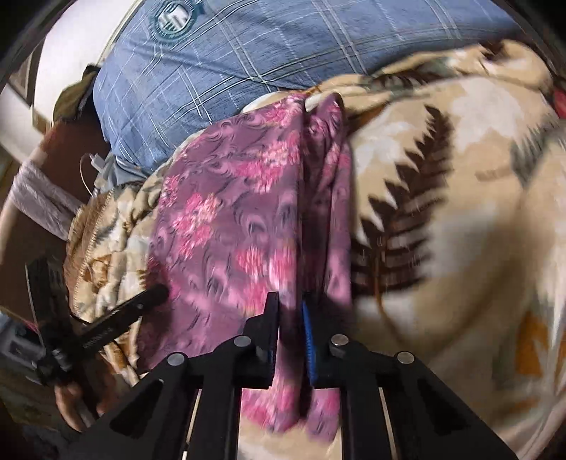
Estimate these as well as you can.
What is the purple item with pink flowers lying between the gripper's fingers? A piece of folded floral fabric
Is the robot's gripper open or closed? The gripper is open, with a gap between its two fingers.
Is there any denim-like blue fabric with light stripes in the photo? Yes, there is blue fabric with light stripes near the top.
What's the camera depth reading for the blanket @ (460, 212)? The depth is 4 inches.
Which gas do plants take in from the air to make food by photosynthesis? Plants take in carbon dioxide for photosynthesis.
